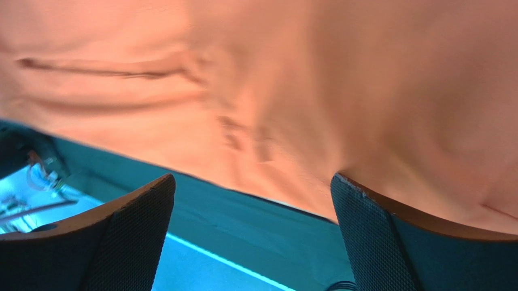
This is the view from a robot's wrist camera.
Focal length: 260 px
Is the cloth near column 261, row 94 less than 3 centimetres from where the fingers end? Yes or no?

No.

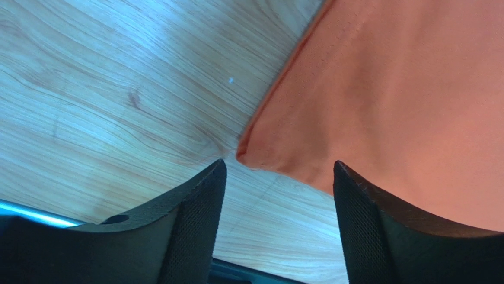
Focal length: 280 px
Is the orange cloth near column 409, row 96 less than 20 centimetres from where the fingers end? Yes or no?

Yes.

